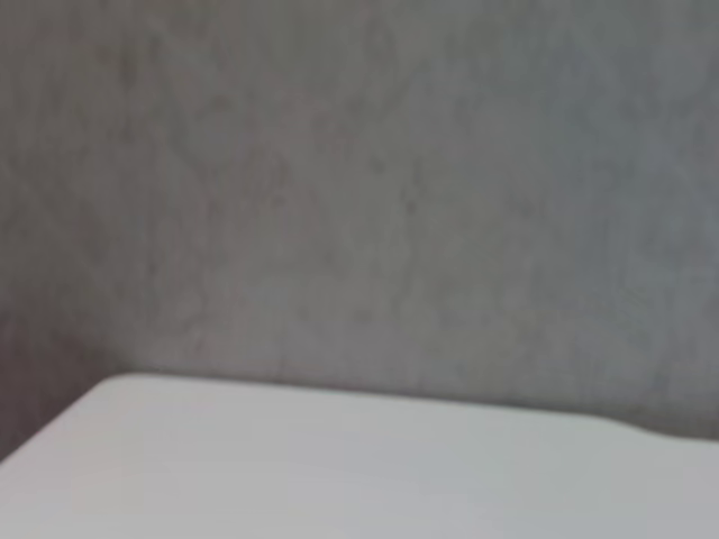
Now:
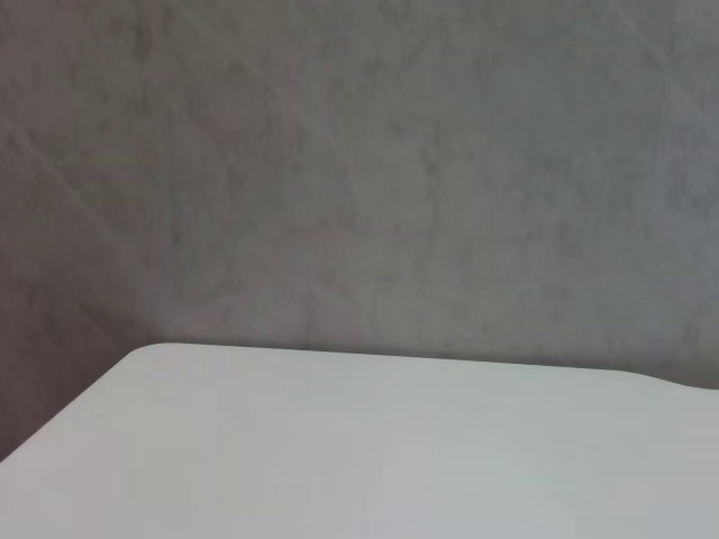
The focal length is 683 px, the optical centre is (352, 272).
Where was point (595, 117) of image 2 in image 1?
[572, 164]
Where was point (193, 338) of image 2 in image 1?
[164, 369]
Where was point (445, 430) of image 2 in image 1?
[416, 471]
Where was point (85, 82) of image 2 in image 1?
[67, 108]
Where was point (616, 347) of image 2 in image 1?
[588, 392]
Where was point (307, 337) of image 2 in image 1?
[280, 371]
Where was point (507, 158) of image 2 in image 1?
[485, 201]
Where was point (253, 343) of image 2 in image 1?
[224, 375]
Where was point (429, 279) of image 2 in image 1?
[405, 316]
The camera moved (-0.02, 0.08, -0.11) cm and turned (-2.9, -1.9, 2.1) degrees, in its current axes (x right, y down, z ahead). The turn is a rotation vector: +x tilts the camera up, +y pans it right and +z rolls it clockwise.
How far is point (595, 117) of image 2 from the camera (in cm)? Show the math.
Same point in image 1: (572, 164)
Lens distortion: small
Corrected for the turn = (572, 164) rotated by (2.9, 1.9, -2.1) degrees = (595, 118)
Shift in y = 118 - 117 = 1 px, too small to triangulate
Estimated depth: about 47.7 cm
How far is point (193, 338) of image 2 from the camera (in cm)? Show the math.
Same point in image 1: (164, 369)
Lens distortion: small
Corrected for the turn = (164, 369) rotated by (2.9, 1.9, -2.1) degrees = (192, 340)
Shift in y = 340 - 338 = 2 px, too small to triangulate
Estimated depth: about 57.3 cm
